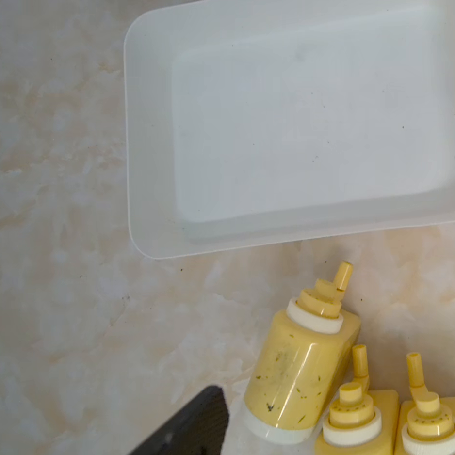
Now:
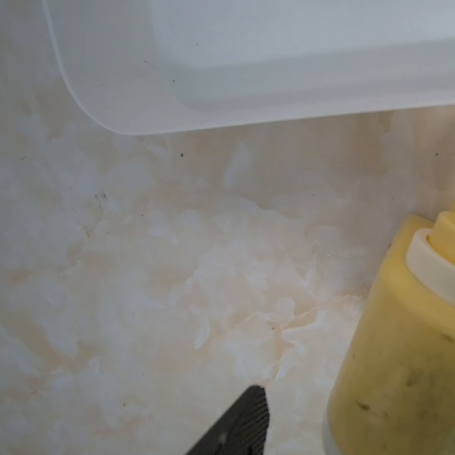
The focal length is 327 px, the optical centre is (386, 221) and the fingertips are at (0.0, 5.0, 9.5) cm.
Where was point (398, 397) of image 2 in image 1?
[272, 367]
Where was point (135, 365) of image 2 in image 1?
[124, 423]
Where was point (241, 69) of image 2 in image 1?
[221, 222]
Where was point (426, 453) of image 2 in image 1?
[282, 394]
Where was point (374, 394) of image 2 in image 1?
[263, 369]
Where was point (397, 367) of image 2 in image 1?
[271, 352]
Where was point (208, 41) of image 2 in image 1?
[205, 207]
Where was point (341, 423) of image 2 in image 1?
[246, 391]
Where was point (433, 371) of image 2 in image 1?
[286, 351]
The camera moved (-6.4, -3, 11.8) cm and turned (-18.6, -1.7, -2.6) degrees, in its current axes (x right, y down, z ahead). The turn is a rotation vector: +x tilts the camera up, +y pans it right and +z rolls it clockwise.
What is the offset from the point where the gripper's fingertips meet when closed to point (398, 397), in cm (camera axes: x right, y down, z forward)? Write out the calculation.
Match in image 1: (272, 367)
Lens distortion: small
Corrected for the turn = (272, 367) rotated by (18.6, 1.7, 2.6) degrees = (288, 247)
Disparity in y = 247 - 397 = -150 px
Pixels from centre = 247 - 221 = 26 px
Depth = (focal length × move down - pixels from centre × move ahead) / disparity = (327 × (-3) - 26 × 11.8) / (-150) = (-981 - 306.8) / (-150) = -1287.8 / (-150) = 8.6 cm
Right of the camera ≈ 0.3 cm
Down from the camera ≈ 4.3 cm
Offset = (right, down, depth) - fingertips = (0.3, 4.3, 8.6) - (0.0, 5.0, 9.5) = (0.3, -0.7, -0.9) cm
Between the fingers? maybe
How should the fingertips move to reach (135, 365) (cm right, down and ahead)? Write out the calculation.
Match in image 1: (124, 423)
Lens distortion: small, but non-square pixels can throw off triangulation
Depth ≈ 20.0 cm
Right of the camera ≈ -15.4 cm
Down from the camera ≈ 8.3 cm
Offset = (right, down, depth) - fingertips = (-15.4, 8.3, 20.0) - (0.0, 5.0, 9.5) = (-15.4, 3.3, 10.5) cm
Between the fingers? no
